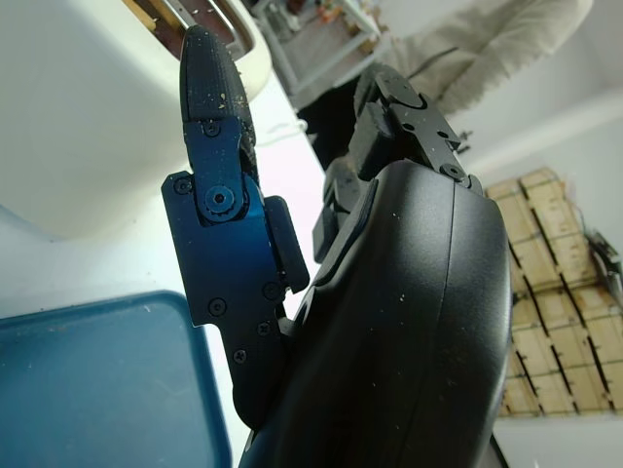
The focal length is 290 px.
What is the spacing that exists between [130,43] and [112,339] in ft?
0.592

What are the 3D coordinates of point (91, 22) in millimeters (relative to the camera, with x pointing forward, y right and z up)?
(106, -78, 76)

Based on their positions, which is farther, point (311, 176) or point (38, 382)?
point (311, 176)

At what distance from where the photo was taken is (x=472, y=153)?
10.559 feet

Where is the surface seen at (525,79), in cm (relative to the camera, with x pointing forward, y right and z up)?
(300.2, 233.6, 155.5)

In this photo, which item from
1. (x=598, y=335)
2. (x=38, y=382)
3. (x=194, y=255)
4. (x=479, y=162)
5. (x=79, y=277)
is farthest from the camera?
(x=479, y=162)

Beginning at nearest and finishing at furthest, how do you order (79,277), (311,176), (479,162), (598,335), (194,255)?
(194,255)
(79,277)
(311,176)
(598,335)
(479,162)

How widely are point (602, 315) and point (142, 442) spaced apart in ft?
12.059

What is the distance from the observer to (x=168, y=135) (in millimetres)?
145

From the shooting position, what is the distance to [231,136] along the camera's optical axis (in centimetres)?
7.3

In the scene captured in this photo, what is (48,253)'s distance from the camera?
0.194m

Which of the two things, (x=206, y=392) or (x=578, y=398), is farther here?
(x=578, y=398)

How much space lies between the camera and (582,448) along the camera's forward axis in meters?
2.550

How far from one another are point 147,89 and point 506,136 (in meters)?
3.839

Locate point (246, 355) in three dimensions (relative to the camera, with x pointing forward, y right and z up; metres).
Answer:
(0.067, -0.012, -0.029)

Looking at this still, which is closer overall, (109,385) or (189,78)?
(189,78)

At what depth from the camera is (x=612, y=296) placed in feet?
8.180

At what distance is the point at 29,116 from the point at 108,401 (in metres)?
0.168

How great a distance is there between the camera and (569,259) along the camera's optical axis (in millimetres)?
2664

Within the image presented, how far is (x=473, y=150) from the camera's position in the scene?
10.541ft

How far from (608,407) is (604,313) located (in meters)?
0.843

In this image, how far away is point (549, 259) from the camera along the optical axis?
2.736 m

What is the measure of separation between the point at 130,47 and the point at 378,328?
0.134 m
